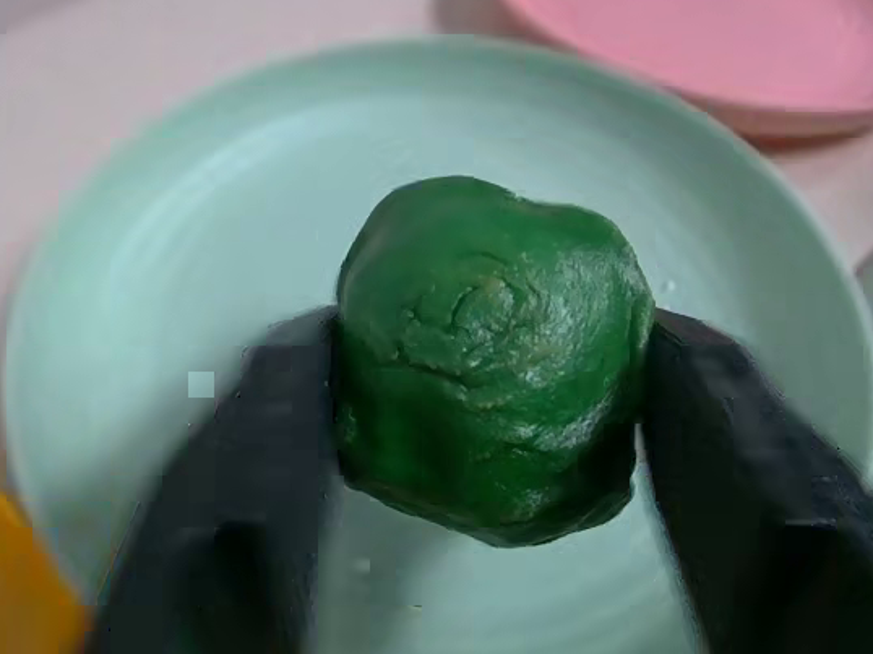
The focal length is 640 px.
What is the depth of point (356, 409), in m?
0.09
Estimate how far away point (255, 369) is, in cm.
8.0
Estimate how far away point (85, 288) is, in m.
0.16
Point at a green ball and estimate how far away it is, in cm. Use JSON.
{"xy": [495, 309], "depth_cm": 8.0}
